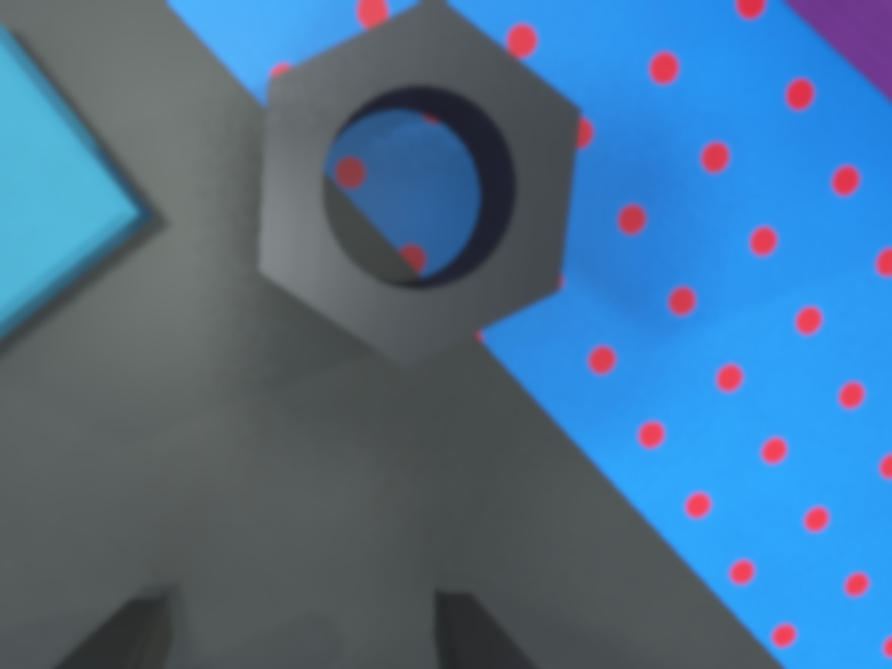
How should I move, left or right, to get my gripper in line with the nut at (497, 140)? right
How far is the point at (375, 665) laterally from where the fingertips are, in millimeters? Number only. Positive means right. +11
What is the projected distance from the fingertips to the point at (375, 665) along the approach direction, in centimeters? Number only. 0.6
